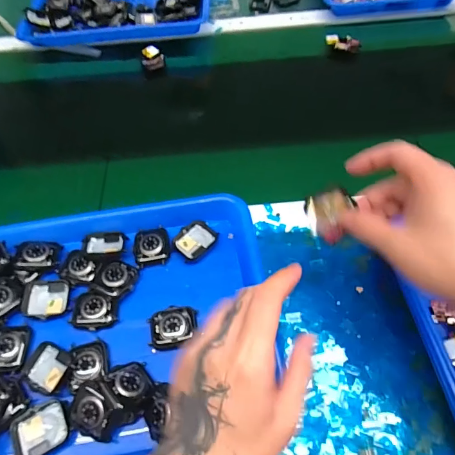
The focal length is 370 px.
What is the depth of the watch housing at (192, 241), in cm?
40.3
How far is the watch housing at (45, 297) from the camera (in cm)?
36.7
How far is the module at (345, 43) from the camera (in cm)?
61.5
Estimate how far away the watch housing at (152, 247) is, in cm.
39.9
